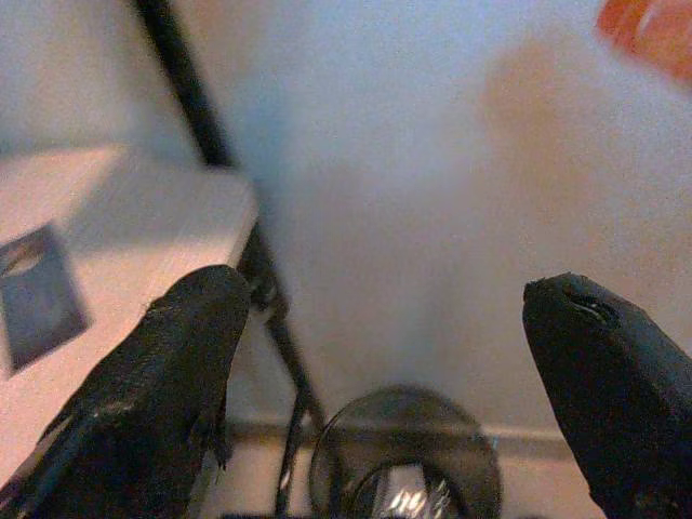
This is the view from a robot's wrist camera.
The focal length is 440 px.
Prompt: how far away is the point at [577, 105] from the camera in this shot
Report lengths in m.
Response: 0.328 m

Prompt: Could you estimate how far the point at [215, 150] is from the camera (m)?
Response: 0.330 m

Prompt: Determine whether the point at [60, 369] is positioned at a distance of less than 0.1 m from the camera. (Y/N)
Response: N

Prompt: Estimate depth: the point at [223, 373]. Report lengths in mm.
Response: 85 mm

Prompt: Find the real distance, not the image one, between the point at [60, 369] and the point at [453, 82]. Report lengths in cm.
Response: 30.6 cm

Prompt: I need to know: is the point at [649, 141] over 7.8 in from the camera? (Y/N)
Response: Y

